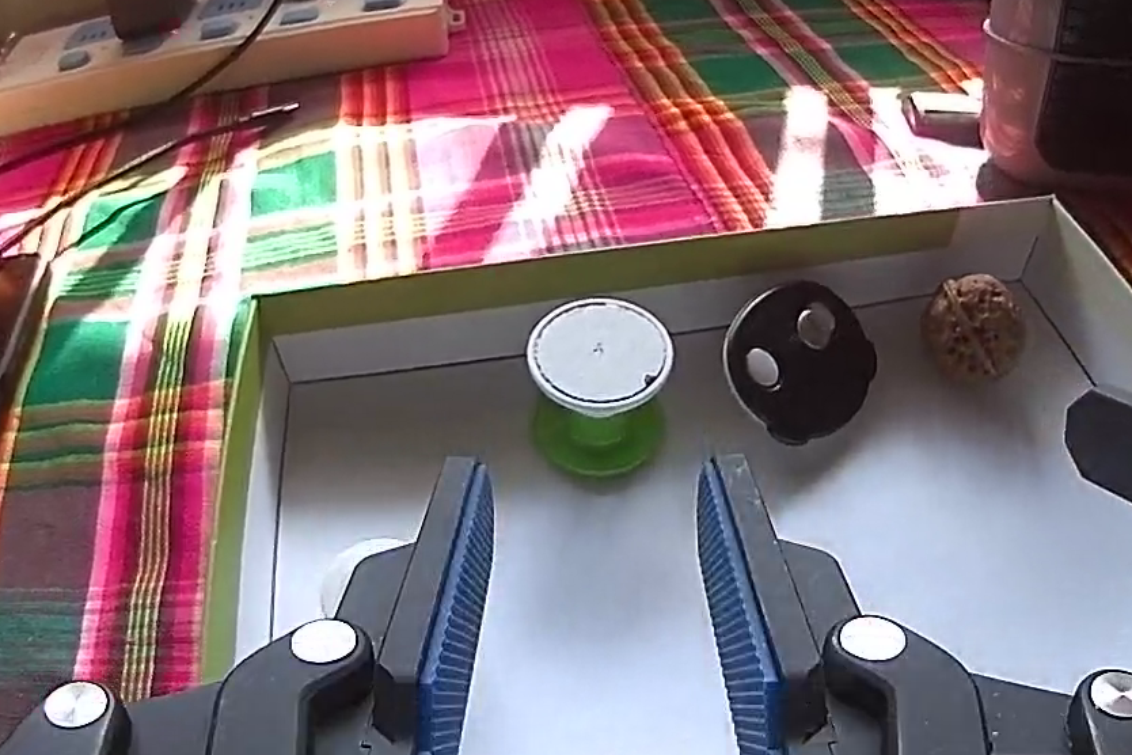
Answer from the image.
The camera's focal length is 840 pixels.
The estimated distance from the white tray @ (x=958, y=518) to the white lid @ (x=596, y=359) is ten centimetres.
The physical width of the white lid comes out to three centimetres.
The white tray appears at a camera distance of nineteen centimetres.
